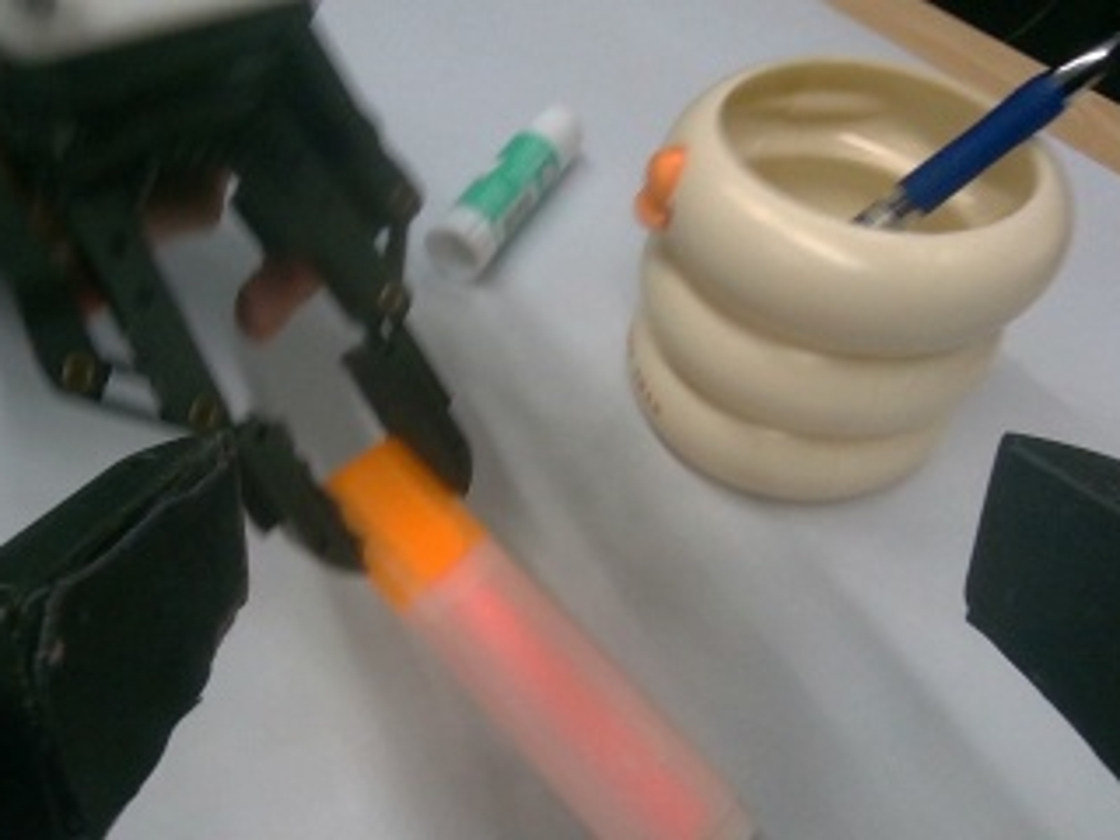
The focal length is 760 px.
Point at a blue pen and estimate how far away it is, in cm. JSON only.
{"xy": [1027, 113], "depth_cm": 17.9}
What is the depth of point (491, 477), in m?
0.244
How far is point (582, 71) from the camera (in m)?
0.401
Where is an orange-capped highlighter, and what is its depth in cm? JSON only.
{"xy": [628, 775], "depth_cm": 14.7}
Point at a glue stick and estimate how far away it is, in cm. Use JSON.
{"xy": [498, 201], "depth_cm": 29.5}
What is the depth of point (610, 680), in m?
0.158
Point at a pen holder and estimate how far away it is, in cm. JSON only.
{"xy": [820, 323], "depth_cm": 17.4}
